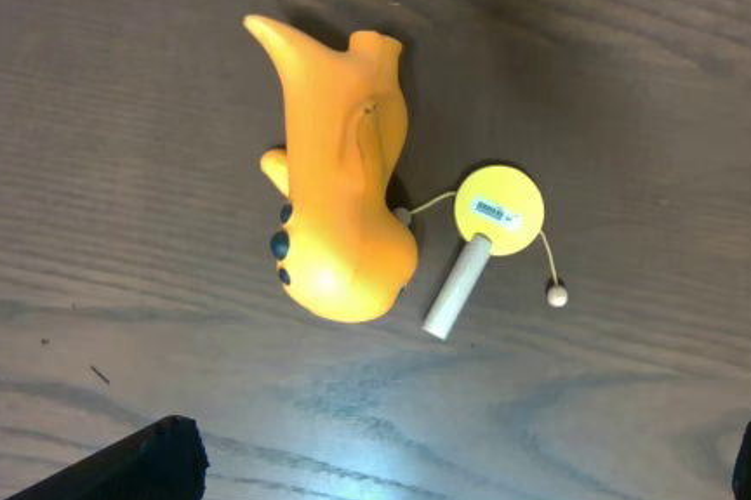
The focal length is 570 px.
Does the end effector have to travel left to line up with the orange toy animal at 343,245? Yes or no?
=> yes
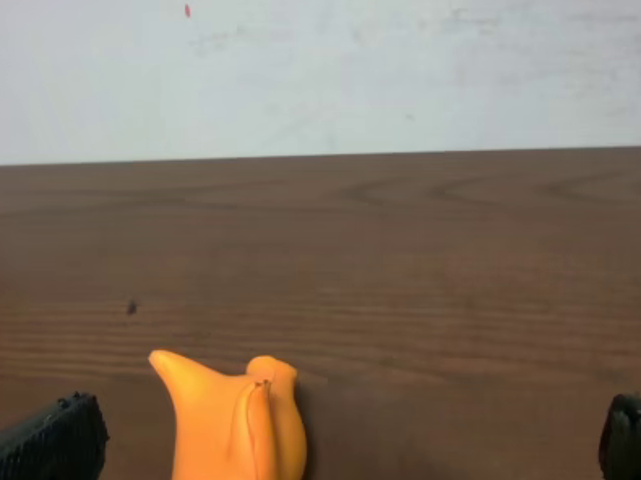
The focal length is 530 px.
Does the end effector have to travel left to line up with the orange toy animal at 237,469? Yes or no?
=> yes
